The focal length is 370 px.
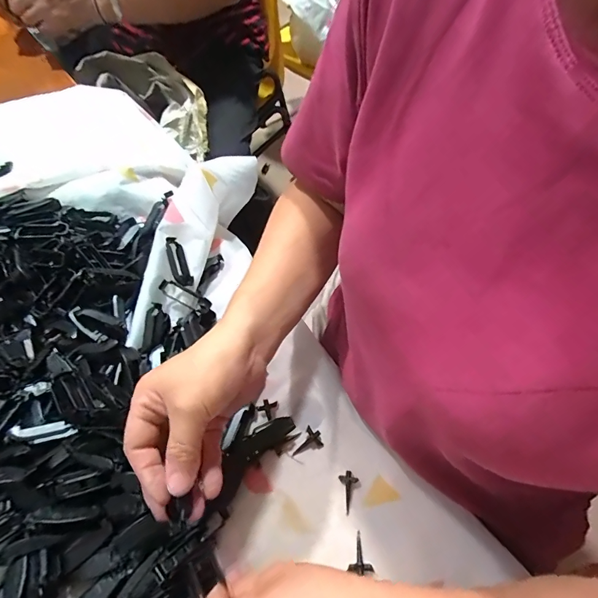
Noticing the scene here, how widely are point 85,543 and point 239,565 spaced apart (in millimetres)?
123

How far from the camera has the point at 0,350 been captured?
371 mm

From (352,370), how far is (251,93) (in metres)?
0.738

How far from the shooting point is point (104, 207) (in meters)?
0.475

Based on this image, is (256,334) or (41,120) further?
(41,120)

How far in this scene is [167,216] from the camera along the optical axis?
1.333 ft

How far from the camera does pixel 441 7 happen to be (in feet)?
0.594

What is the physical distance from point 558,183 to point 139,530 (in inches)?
13.96

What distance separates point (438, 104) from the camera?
0.626ft

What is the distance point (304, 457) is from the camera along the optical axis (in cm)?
34.4

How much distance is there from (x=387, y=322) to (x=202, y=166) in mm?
306

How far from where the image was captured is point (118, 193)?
470mm

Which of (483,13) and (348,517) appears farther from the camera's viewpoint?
(348,517)

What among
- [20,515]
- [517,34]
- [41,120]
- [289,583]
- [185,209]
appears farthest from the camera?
[41,120]

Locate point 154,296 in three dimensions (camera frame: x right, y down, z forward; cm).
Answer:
(-15.1, -0.3, 38.8)

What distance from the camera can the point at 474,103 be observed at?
0.178m

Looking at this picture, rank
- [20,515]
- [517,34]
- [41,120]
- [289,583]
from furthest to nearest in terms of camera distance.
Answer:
[41,120] → [20,515] → [289,583] → [517,34]

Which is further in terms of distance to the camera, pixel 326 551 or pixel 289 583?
pixel 326 551

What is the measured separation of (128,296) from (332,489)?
0.923 ft

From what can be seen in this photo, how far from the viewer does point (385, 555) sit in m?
0.297

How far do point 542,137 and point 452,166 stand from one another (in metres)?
0.042

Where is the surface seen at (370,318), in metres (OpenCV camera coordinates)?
(0.048, 0.013, 0.252)

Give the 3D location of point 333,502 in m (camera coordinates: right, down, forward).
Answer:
(0.030, 0.178, 0.326)
